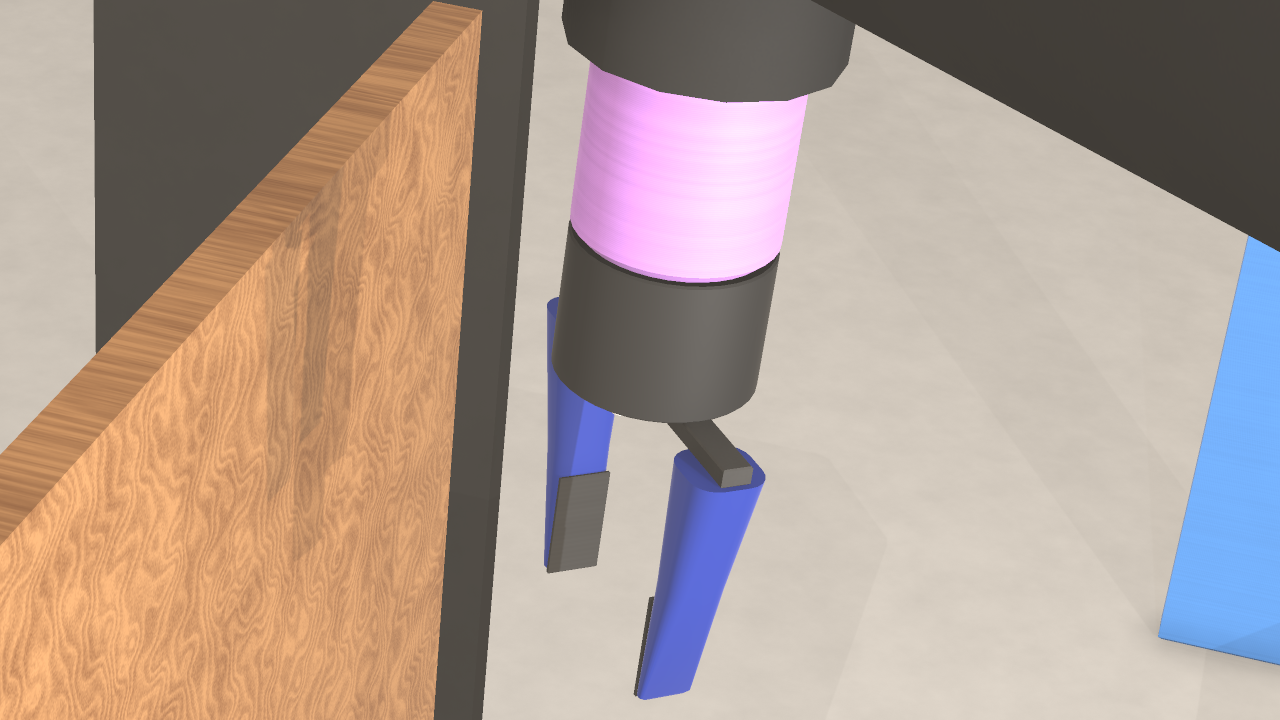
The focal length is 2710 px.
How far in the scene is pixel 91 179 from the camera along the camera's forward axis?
10.618 ft

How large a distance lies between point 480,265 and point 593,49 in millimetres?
1369

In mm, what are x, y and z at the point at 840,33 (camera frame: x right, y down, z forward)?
(53, -86, 711)

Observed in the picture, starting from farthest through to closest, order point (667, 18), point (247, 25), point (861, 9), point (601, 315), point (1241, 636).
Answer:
point (1241, 636) > point (247, 25) > point (601, 315) > point (667, 18) > point (861, 9)

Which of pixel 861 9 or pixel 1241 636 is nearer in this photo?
pixel 861 9

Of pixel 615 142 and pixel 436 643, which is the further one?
pixel 436 643

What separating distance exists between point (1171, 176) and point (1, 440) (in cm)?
244.4

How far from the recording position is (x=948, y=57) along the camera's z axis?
1.528 ft

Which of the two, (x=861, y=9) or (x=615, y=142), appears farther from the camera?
(x=615, y=142)

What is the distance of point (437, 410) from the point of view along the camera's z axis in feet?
3.612

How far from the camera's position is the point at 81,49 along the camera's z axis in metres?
3.564

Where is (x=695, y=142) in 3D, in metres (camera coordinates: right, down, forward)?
(0.015, -0.058, 0.717)

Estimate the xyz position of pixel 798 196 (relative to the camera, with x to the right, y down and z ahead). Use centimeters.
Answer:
(19.8, -20.4, 337.7)

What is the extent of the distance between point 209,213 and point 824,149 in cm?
151.2

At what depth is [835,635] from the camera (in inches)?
100.42

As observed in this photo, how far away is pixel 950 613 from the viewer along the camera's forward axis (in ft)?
8.533

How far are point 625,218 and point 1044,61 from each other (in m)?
0.338

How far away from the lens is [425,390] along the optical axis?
107.6 cm

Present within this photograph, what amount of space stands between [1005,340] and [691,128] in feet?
7.924

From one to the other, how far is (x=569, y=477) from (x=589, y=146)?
0.449 ft

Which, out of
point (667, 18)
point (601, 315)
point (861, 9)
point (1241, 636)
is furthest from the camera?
point (1241, 636)

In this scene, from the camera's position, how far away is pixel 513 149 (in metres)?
2.022

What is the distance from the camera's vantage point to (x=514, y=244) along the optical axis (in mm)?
2079
